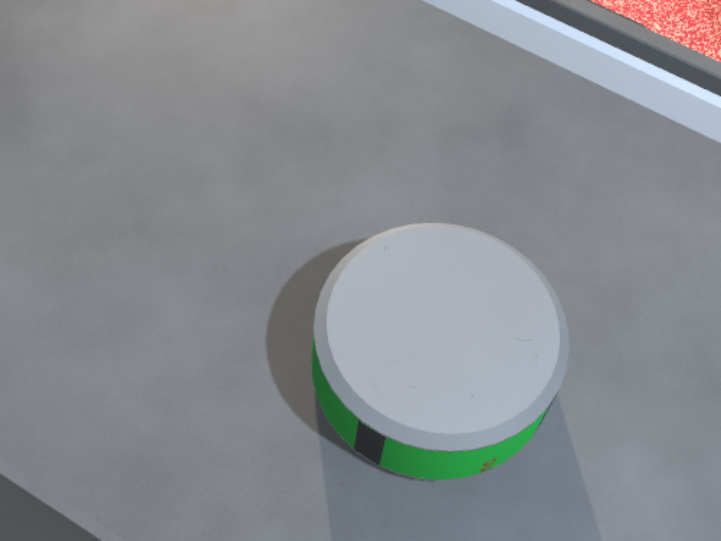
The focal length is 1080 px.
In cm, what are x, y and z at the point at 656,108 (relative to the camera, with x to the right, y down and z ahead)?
(17.6, -9.6, 64.9)

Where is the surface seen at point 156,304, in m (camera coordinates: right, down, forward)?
(-0.074, 0.012, 0.393)

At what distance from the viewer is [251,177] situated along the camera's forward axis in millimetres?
424

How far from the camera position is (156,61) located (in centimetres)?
45.1

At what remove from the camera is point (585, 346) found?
39.6 centimetres

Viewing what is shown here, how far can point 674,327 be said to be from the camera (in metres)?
0.402

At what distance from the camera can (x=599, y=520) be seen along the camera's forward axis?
14.28 inches

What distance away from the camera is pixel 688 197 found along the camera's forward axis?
43.3 centimetres

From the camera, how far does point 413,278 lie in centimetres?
36.5

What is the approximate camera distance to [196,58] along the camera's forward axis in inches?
17.85

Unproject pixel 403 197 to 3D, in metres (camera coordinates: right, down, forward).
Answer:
(0.017, -0.028, 0.424)

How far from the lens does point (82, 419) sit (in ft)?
1.208
